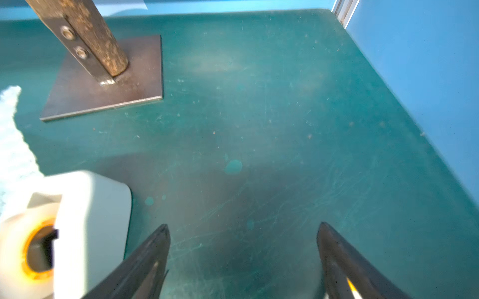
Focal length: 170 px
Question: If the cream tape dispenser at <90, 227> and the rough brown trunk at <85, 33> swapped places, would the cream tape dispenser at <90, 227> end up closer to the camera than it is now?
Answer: no

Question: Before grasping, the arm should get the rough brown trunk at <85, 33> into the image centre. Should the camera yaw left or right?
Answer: left

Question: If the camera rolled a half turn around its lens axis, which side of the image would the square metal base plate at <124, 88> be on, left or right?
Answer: right

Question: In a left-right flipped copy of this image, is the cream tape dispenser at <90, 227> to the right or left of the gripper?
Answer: right

